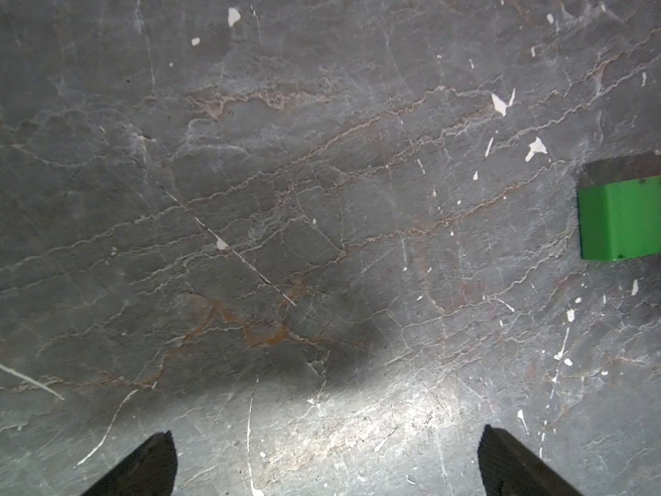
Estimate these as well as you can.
<question>Relative move from jaws to the green block at <622, 209>?</question>
<answer>121 mm right, 51 mm up and 66 mm forward from the fingertips.</answer>
